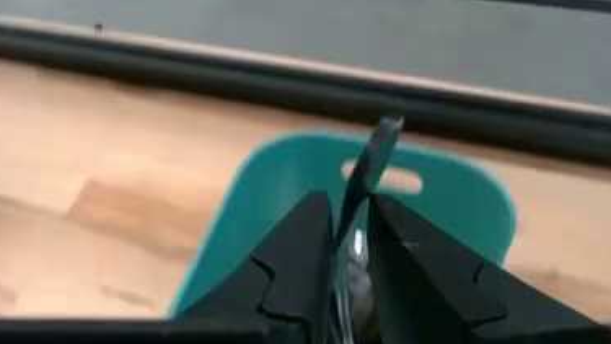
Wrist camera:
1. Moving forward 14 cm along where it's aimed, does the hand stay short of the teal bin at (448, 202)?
no
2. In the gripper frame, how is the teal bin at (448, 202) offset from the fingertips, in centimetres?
right: 4.8; down: 4.7; forward: 9.1
